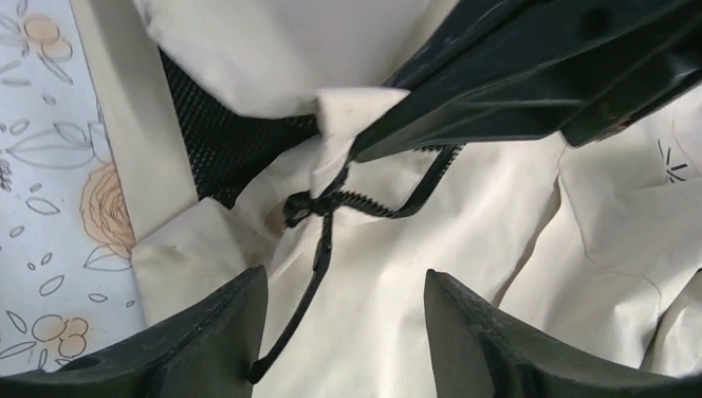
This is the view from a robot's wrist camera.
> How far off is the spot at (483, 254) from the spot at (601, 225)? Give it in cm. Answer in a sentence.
The spot at (601, 225) and the spot at (483, 254) sit about 12 centimetres from each other.
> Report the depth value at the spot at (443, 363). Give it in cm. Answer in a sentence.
The camera is separated from the spot at (443, 363) by 12 centimetres.
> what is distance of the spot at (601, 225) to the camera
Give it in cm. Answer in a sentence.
The estimated depth of the spot at (601, 225) from the camera is 33 centimetres.
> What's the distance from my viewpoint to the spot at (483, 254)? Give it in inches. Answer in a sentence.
The spot at (483, 254) sits 10 inches from the camera.
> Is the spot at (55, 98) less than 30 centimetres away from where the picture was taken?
Yes
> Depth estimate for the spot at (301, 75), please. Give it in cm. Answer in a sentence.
The camera is separated from the spot at (301, 75) by 18 centimetres.
